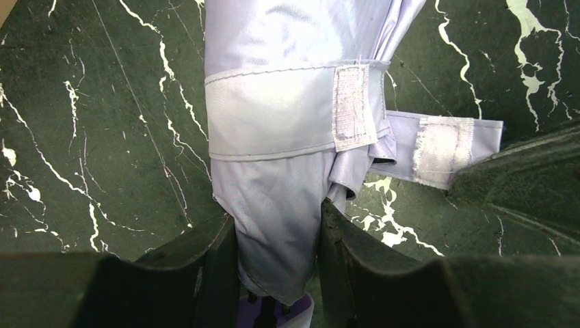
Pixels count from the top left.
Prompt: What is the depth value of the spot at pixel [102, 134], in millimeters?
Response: 147 mm

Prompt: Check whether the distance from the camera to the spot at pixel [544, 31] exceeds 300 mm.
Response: no

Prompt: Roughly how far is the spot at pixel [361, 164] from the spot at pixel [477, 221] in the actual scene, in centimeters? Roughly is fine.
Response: 9 cm

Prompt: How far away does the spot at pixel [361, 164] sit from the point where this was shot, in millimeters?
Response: 115 mm

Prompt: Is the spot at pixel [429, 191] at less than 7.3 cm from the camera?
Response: no

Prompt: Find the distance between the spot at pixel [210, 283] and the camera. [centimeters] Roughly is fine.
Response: 7 cm

